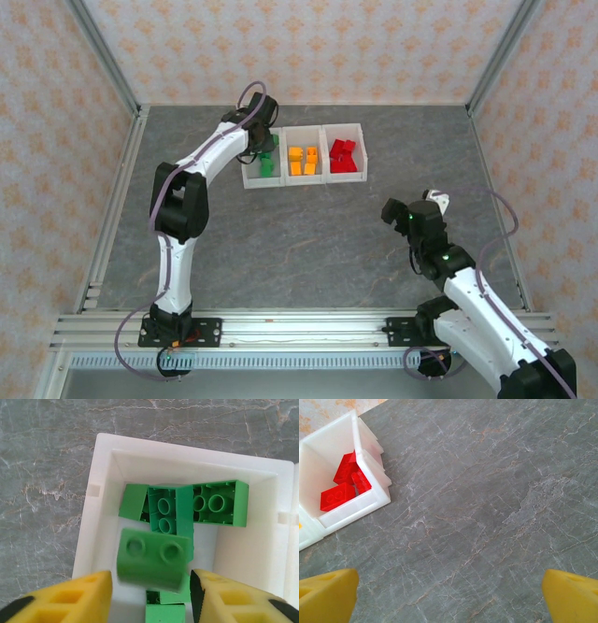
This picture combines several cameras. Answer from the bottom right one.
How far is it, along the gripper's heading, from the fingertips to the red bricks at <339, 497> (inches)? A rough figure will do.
Around 8 in to go.
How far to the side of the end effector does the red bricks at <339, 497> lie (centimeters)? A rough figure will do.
17 cm to the left.
